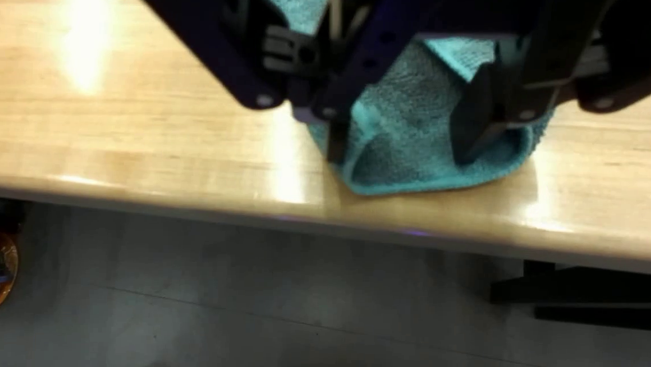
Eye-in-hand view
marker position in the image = Not in the image
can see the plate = Nope
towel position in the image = (418, 167)
